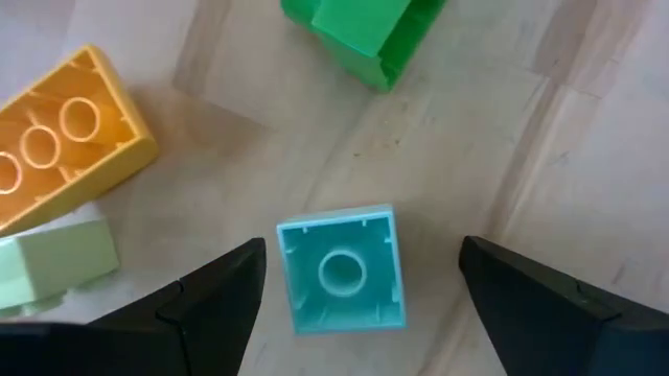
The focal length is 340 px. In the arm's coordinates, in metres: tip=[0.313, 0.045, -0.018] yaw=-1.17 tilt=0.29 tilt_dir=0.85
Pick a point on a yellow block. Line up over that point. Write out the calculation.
Yellow block: at (64, 132)
Going straight down, the gripper lands at: (368, 250)
Error right in the picture ≈ -0.088 m
Error up in the picture ≈ 0.037 m
Picture right, in the arm's axes = (cos(yaw), sin(yaw)) = (cos(-1.17), sin(-1.17)) = (0.390, -0.921)
Picture up, in the arm's axes = (-sin(yaw), cos(yaw)) = (0.921, 0.390)
Move = error right × picture right + error up × picture up = -0.088 × (0.390, -0.921) + 0.037 × (0.921, 0.390) = (0.000, 0.095) m
New position = tip + move = (0.313, 0.045) + (0.000, 0.095) = (0.313, 0.140) m
Distance to move = √(0.000² + 0.095²) = 0.095 m
Already lined up (within 0.02 m)? 0.095 ≥ 0.02, so no
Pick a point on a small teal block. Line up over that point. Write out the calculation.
Small teal block: at (342, 268)
Going straight down, the gripper lands at: (368, 250)
Error right in the picture ≈ -0.006 m
Error up in the picture ≈ -0.002 m
Picture right, in the arm's axes = (cos(yaw), sin(yaw)) = (cos(-1.17), sin(-1.17)) = (0.390, -0.921)
Picture up, in the arm's axes = (-sin(yaw), cos(yaw)) = (0.921, 0.390)
Move = error right × picture right + error up × picture up = -0.006 × (0.390, -0.921) + (-0.002) × (0.921, 0.390) = (-0.004, 0.005) m
New position = tip + move = (0.313, 0.045) + (-0.004, 0.005) = (0.309, 0.050) m
Distance to move = √((-0.004)² + 0.005²) = 0.006 m
Already lined up (within 0.02 m)? 0.006 < 0.02, so yes
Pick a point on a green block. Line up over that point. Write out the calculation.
Green block: at (368, 30)
Going straight down, the gripper lands at: (368, 250)
Error right in the picture ≈ 0.001 m
Error up in the picture ≈ 0.057 m
Picture right, in the arm's axes = (cos(yaw), sin(yaw)) = (cos(-1.17), sin(-1.17)) = (0.390, -0.921)
Picture up, in the arm's axes = (-sin(yaw), cos(yaw)) = (0.921, 0.390)
Move = error right × picture right + error up × picture up = 0.001 × (0.390, -0.921) + 0.057 × (0.921, 0.390) = (0.053, 0.021) m
New position = tip + move = (0.313, 0.045) + (0.053, 0.021) = (0.366, 0.066) m
Distance to move = √(0.053² + 0.021²) = 0.057 m
Already lined up (within 0.02 m)? 0.057 ≥ 0.02, so no
